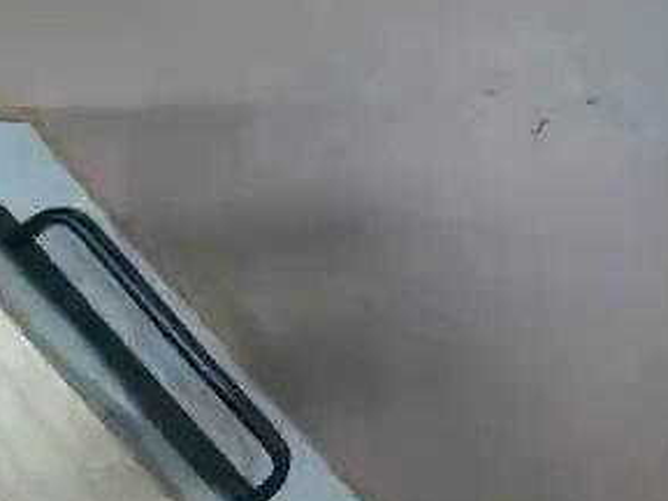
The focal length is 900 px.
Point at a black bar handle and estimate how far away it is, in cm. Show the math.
Pixel: (17, 235)
Endpoints: (120, 381), (183, 326)
Apparent span = √((183 - 120)² + (381 - 326)²) = 84 px
Real span ≈ 3.7 cm
Distance = focal length × real span / apparent span = 900 × 3.7 / 84 = 39.6 cm
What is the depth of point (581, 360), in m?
0.569
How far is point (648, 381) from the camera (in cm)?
57.1
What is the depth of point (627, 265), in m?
0.561
